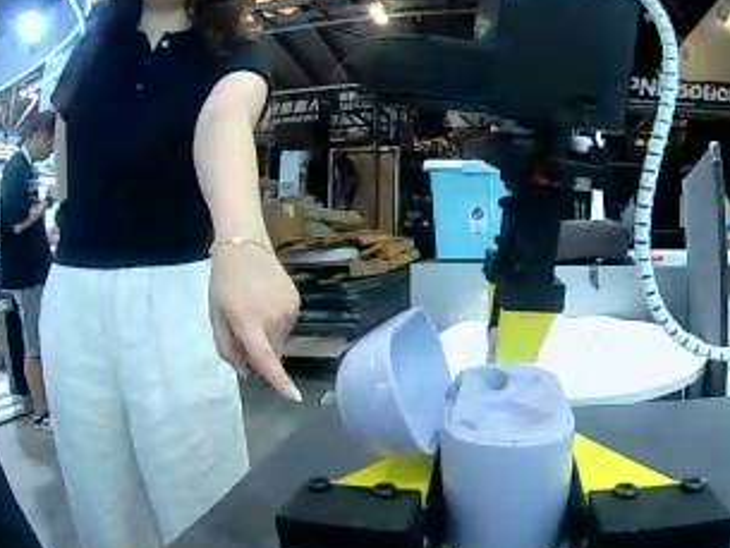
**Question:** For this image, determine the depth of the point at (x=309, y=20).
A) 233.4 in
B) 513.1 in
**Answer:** A)

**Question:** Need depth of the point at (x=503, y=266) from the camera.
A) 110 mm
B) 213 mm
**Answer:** B)

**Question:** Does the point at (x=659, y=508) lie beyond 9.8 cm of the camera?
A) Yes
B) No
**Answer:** B)

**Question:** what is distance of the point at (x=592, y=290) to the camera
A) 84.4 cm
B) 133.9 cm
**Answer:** B)

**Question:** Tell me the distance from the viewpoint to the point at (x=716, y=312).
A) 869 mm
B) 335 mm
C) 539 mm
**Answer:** A)

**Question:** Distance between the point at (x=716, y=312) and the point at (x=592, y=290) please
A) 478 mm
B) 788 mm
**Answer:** A)

